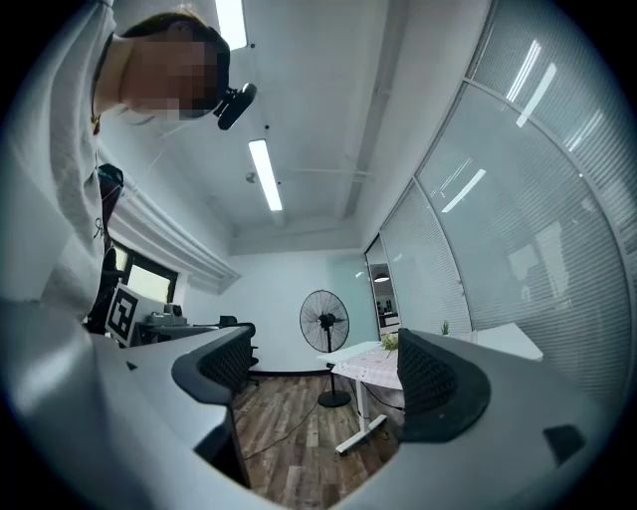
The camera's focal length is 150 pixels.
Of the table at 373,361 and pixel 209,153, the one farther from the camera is pixel 209,153.
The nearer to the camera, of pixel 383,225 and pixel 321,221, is pixel 383,225.
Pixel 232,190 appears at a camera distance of 2.50 metres.
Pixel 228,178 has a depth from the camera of 2.25 metres.
